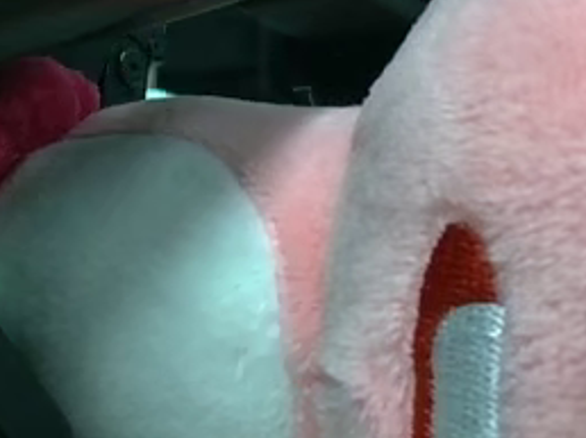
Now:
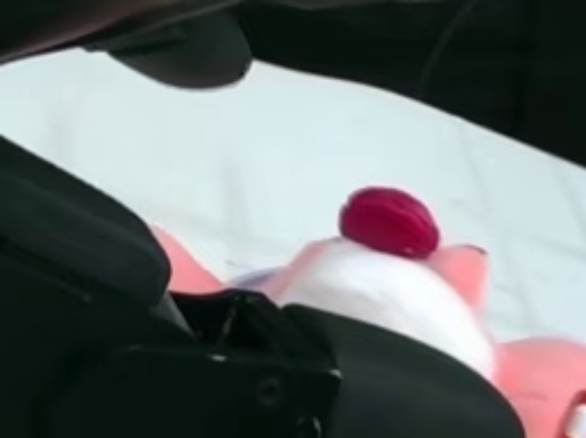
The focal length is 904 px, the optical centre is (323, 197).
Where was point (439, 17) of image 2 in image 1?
out of view
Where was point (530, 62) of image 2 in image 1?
out of view
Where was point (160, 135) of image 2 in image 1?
hidden
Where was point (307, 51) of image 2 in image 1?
out of view
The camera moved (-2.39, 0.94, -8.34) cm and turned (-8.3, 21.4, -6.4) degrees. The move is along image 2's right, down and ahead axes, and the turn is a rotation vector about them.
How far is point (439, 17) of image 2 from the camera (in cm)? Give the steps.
Match in image 1: out of view, so can't triangulate
Estimated depth ≈ 91.0 cm
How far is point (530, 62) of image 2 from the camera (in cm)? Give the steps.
Match in image 1: out of view, so can't triangulate
Estimated depth ≈ 95.9 cm
